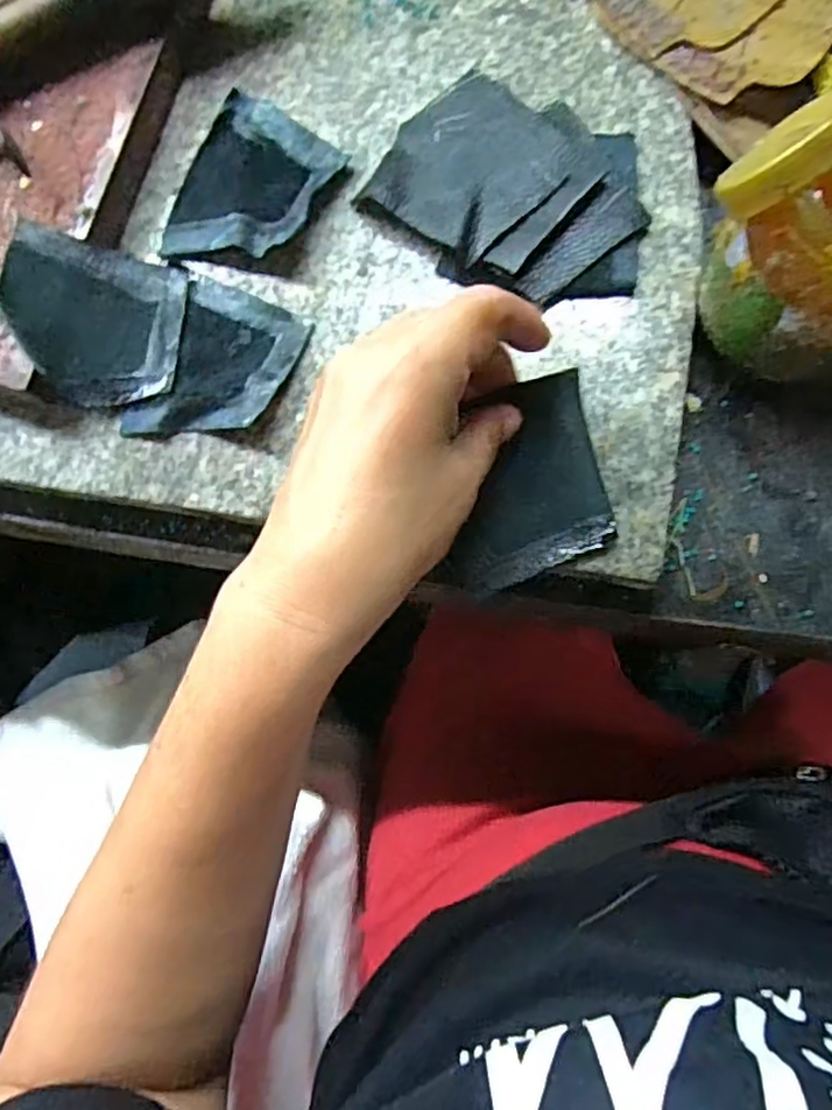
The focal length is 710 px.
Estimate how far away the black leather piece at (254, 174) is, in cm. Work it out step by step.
Opposite edges: (258, 98), (171, 260)
Real size: about 8.4 cm
Apparent size = sqrt((258 - 171)^2 + (260 - 98)^2) = 184 px
Depth = focal length * real size / apparent size = 710 * 8.4 / 184 = 32.4 cm
